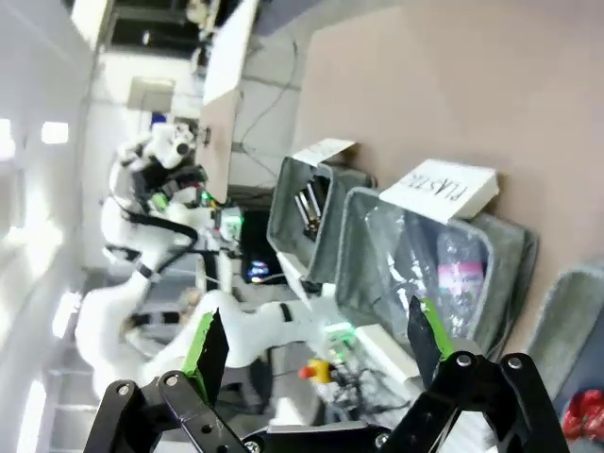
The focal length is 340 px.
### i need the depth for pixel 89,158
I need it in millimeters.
The depth is 4490 mm.

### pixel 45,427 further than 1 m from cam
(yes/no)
yes

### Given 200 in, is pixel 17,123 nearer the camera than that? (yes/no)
yes

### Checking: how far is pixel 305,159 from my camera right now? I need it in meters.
Depth: 0.692 m.

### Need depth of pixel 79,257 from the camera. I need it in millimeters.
Roughly 4508 mm from the viewpoint.

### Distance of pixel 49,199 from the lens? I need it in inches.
Around 125.1 in.

